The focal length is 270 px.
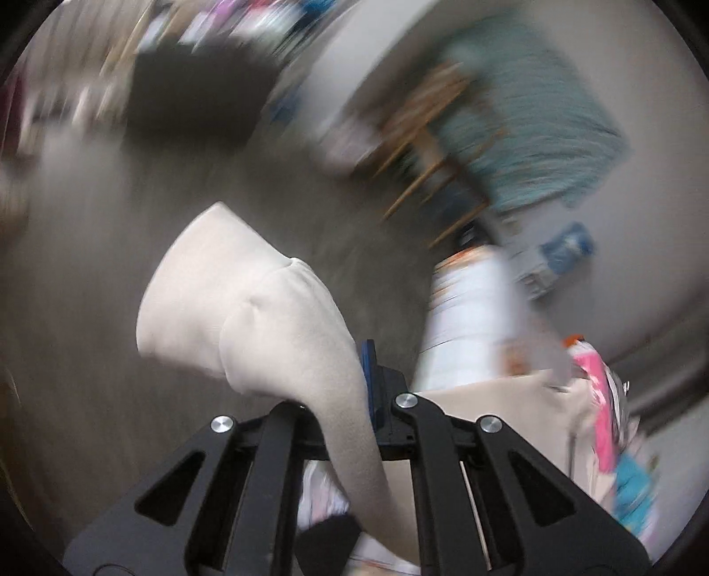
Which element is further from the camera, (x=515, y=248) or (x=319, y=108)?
(x=515, y=248)

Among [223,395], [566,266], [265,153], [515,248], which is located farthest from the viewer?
[515,248]

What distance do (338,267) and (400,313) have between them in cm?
29.3

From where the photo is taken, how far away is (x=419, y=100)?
123.0cm

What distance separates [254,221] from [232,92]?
0.505 metres

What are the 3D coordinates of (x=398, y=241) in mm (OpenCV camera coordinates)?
(198, -194, 1271)

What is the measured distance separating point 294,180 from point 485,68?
137.8 cm

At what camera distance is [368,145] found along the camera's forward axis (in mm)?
1279

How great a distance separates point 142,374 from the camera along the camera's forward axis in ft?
1.433

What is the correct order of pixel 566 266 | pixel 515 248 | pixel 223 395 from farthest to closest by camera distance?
pixel 515 248 > pixel 566 266 > pixel 223 395

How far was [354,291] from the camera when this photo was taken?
37.03 inches

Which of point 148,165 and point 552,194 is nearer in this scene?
point 148,165

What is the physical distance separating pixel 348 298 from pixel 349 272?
0.110 metres

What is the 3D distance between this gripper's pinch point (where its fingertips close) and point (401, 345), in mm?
843

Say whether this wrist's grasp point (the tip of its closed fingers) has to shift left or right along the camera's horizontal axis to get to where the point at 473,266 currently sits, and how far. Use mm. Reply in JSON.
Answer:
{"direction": "right", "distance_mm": 205}

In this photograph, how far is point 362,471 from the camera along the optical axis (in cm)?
6.6

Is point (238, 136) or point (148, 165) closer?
point (148, 165)

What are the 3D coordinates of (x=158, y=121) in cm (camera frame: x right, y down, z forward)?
(-70.7, -57.6, 65.1)

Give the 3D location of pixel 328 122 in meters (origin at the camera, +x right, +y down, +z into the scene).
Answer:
(-0.132, -0.758, 1.133)

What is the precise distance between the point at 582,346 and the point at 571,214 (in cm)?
118.0

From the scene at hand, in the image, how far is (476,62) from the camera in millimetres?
1013

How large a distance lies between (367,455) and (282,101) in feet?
4.736

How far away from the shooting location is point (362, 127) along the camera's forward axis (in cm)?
138.4

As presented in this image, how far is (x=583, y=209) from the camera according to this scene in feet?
4.465

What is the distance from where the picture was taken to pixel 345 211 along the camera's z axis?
3.800 ft

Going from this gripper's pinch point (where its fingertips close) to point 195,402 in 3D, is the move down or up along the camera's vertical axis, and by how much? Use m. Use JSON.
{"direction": "down", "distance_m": 0.230}

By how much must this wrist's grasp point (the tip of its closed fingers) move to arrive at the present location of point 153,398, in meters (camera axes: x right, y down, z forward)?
(-0.438, 0.217, 0.298)
